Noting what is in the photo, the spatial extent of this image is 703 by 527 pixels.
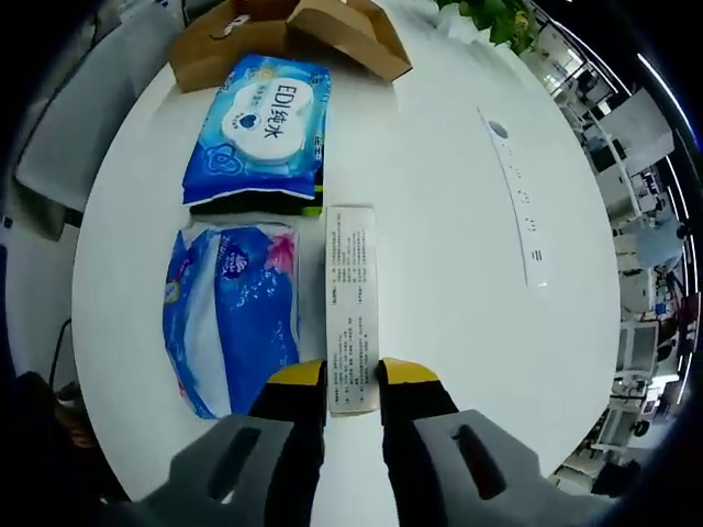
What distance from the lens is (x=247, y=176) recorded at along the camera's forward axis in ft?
0.464

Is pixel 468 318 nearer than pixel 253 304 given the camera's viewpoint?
No

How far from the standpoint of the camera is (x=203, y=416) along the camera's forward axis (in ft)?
0.294

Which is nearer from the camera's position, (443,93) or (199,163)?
(199,163)

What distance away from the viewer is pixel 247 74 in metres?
0.162

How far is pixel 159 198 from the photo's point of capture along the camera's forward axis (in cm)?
16.3

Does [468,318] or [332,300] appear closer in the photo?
[332,300]

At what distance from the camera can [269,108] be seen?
0.518 ft

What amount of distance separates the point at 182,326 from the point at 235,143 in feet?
0.439

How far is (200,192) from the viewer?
0.130 metres

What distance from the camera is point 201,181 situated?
131 mm

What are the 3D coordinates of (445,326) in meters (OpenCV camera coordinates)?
(0.083, 0.061, 0.191)

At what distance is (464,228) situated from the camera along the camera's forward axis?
8.52 inches

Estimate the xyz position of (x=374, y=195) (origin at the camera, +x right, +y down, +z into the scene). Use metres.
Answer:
(0.019, -0.057, 0.204)

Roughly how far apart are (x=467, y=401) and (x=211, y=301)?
0.238m

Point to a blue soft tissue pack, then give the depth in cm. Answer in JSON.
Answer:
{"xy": [231, 313], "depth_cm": 10.9}

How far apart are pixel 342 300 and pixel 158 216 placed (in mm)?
195

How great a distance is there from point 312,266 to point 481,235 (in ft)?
0.580
